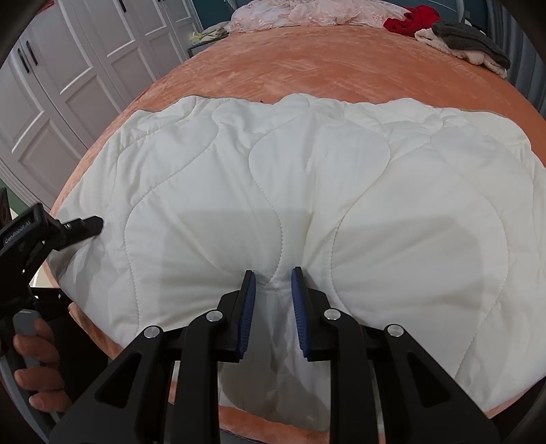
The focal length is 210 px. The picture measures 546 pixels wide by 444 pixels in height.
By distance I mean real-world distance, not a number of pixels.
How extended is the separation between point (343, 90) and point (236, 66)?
33.3 centimetres

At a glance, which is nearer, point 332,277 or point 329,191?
point 332,277

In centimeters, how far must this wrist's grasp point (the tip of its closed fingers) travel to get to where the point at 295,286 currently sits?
2.5

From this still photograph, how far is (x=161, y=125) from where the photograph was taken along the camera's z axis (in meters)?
0.196

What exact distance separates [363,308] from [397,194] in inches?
3.11

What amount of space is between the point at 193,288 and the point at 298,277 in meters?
0.065

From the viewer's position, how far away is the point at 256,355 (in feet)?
0.322

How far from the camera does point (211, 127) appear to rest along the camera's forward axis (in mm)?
179

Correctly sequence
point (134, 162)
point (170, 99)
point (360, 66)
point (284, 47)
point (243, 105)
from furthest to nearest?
point (284, 47) → point (170, 99) → point (360, 66) → point (243, 105) → point (134, 162)

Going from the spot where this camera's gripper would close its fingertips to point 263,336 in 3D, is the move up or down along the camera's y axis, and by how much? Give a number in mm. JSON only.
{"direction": "down", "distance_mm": 26}

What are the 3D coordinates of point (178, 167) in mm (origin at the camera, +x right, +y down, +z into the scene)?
(-77, -44, 157)

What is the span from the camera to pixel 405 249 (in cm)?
11.1

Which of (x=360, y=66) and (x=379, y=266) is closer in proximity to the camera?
(x=379, y=266)

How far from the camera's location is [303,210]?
137mm

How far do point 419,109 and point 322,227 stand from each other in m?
0.177

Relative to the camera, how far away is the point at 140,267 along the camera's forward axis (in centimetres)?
12.6

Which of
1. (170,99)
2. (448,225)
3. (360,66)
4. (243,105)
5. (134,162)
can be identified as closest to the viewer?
(448,225)

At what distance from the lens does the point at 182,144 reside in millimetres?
168

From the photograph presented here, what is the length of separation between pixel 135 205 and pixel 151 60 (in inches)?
66.27

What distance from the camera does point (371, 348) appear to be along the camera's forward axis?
0.197ft

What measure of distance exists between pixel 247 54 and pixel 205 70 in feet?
0.468

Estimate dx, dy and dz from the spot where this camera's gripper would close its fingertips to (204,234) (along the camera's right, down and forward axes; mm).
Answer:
(-46, -29, 3)

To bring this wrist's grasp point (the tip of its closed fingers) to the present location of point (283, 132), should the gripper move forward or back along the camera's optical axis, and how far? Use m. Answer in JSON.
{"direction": "forward", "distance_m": 0.041}

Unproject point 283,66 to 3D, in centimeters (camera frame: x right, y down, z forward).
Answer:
(2.2, -34.4, 37.5)

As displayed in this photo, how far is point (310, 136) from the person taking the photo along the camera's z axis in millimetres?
164

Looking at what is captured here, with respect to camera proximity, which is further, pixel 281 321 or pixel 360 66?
pixel 360 66

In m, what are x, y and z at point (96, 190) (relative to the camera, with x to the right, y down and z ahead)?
(-0.178, -0.032, 0.156)
